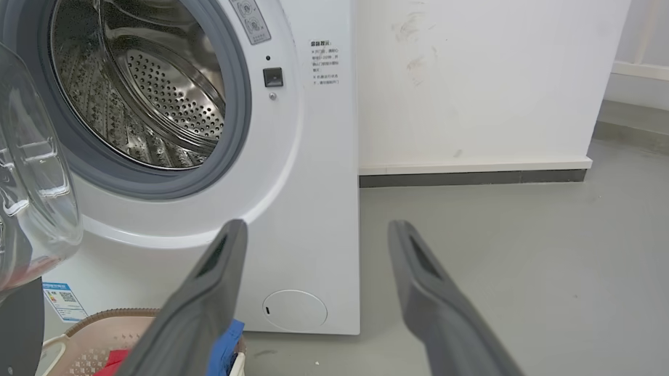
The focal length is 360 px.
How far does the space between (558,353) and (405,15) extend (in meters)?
0.803

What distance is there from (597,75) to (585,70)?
0.118 feet

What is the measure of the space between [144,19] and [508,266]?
37.98 inches

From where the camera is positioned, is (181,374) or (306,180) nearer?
(181,374)

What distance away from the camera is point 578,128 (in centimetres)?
103.4

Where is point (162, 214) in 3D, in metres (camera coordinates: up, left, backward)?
(-0.041, 0.270, -0.544)

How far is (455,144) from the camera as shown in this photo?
1.068 meters

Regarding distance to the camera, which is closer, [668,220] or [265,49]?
[265,49]

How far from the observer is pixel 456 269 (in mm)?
815

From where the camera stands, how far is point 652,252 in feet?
2.705

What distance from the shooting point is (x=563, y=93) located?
98.8 centimetres

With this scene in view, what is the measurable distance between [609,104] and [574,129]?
60.0 cm

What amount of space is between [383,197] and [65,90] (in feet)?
2.707

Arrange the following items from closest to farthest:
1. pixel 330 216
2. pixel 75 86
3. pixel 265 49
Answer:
pixel 265 49 → pixel 330 216 → pixel 75 86

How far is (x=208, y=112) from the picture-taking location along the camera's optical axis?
0.843 meters

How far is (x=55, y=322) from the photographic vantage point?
702mm

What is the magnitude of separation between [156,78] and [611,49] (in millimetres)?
1104

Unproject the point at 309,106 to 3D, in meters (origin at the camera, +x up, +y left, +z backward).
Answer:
(0.096, 0.031, -0.430)

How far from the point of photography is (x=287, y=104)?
1.472 feet

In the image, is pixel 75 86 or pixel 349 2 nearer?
pixel 349 2

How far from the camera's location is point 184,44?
0.778 m

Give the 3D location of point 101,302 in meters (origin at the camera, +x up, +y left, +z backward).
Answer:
(-0.216, 0.441, -0.635)

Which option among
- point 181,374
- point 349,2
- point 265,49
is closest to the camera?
point 181,374
